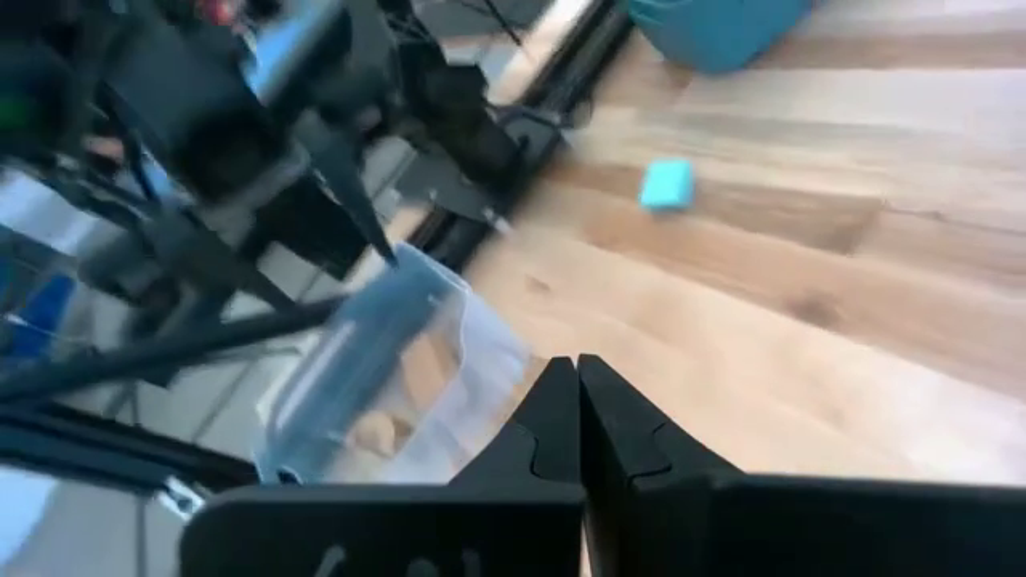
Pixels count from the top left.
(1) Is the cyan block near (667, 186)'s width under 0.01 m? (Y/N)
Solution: N
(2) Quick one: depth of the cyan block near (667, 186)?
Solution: It's roughly 14.0 in from the lens.
